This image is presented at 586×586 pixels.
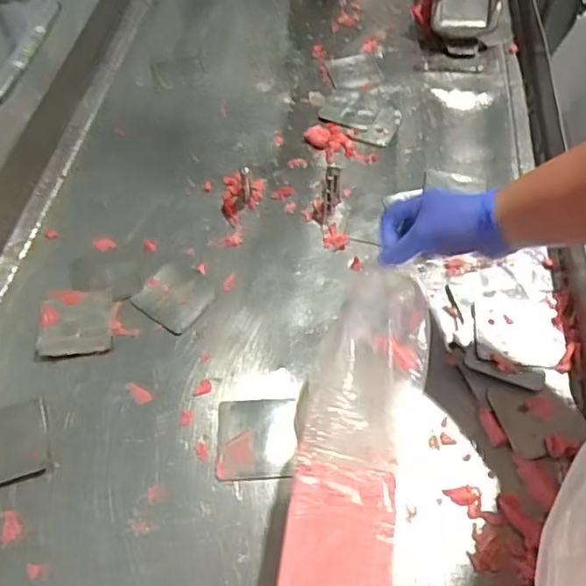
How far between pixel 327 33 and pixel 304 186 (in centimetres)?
36.1

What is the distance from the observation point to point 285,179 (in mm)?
807

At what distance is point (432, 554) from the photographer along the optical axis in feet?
1.750

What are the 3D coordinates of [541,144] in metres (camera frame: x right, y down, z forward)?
(0.351, -0.210, 0.812)

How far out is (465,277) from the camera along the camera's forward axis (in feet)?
2.282

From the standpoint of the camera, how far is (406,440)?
602 millimetres

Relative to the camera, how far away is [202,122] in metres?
0.877

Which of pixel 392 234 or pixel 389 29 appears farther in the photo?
pixel 389 29

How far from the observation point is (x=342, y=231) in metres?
0.756

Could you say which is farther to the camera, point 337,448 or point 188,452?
point 188,452

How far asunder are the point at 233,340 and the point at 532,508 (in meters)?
0.352

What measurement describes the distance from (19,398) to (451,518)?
18.26 inches

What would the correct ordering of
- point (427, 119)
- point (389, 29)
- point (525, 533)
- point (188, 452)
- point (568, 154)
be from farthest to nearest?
point (389, 29) → point (427, 119) → point (188, 452) → point (525, 533) → point (568, 154)

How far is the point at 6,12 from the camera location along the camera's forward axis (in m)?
0.990

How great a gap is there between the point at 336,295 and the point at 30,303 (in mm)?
369

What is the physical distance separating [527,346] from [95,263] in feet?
1.722

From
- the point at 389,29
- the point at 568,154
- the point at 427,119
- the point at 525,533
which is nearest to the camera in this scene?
the point at 568,154

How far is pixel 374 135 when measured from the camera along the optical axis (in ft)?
2.796

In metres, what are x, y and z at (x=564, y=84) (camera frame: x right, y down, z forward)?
(0.435, -0.334, 0.923)

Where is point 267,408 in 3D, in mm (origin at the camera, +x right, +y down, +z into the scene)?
(-27, 124, 620)

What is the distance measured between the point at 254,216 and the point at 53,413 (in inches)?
13.56

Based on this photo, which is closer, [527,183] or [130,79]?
[527,183]

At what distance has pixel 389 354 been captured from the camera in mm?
560
